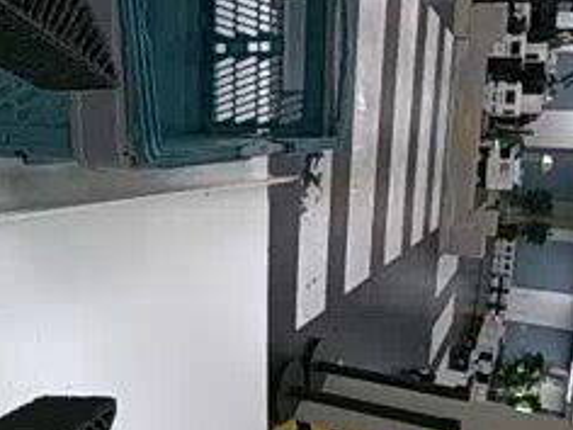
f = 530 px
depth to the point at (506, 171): 8.85 metres
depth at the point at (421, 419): 2.37 metres
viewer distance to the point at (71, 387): 0.46 metres
